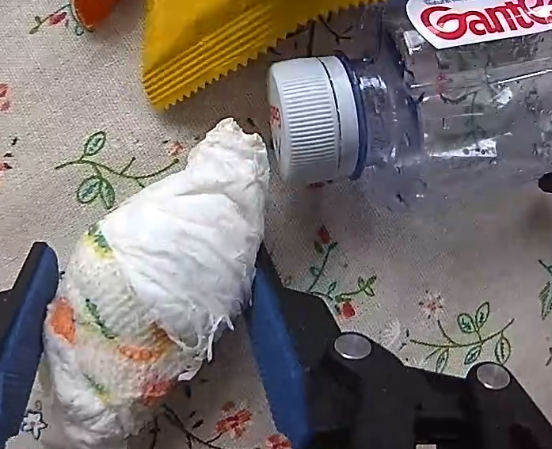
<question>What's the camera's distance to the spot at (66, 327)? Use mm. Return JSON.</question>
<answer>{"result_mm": 95}</answer>
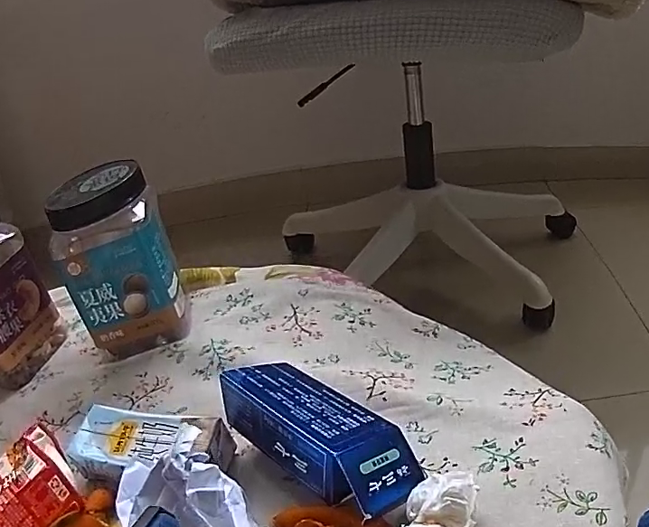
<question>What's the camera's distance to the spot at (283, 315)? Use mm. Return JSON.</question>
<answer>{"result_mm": 506}</answer>
